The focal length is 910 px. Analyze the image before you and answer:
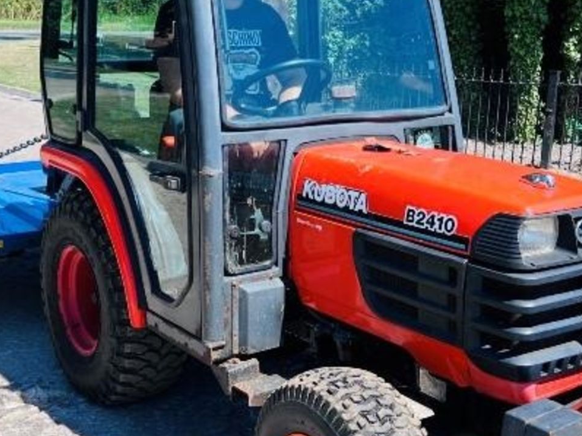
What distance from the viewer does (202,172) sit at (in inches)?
130

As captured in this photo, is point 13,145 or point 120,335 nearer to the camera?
point 120,335

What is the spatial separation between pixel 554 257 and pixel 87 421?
249 cm

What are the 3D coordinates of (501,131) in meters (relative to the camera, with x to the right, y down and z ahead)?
(3.18, -1.31, 13.62)

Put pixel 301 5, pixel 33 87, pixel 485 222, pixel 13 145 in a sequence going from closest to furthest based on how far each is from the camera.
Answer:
pixel 485 222 → pixel 301 5 → pixel 13 145 → pixel 33 87

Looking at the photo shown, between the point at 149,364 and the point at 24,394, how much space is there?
0.86 m

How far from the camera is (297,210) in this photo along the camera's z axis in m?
3.45

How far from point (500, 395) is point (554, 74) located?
29.5ft

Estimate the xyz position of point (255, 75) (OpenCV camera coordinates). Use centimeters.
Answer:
(-13, -53, 340)

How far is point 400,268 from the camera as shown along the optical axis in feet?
10.2

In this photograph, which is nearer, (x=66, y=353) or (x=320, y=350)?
(x=320, y=350)

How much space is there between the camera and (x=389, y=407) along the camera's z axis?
2827 millimetres

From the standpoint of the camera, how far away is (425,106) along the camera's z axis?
12.5ft

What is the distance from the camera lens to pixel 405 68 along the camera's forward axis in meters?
3.75

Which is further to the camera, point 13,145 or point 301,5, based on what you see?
point 13,145

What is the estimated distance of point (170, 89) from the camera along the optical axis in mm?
3516

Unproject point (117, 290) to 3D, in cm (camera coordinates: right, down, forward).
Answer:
(-78, 32, 408)

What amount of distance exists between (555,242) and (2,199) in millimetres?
4419

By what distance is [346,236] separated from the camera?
10.7 feet

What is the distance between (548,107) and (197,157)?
8.64 meters

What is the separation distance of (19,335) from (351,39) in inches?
115

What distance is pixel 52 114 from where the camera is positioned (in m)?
4.64

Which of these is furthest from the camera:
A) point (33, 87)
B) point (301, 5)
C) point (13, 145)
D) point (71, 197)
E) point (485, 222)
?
point (33, 87)
